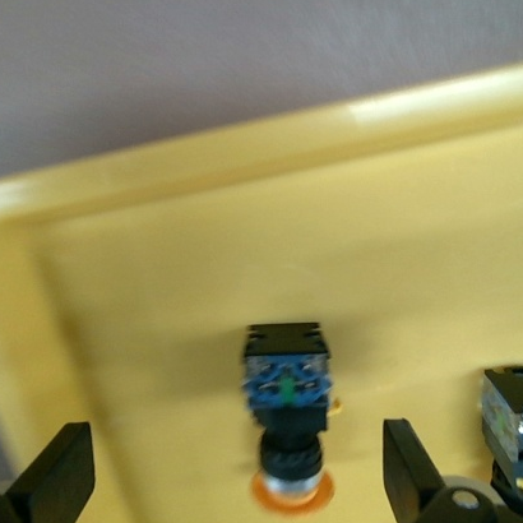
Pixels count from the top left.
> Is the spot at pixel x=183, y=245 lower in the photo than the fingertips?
no
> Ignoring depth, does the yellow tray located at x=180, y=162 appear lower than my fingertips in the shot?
no
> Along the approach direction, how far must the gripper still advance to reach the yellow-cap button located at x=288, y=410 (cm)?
roughly 3.8 centimetres
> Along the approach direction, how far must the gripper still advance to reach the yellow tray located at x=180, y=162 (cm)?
roughly 2.4 centimetres
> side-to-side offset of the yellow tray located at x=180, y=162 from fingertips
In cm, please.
2.1 centimetres left
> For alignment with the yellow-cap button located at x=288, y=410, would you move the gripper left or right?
right
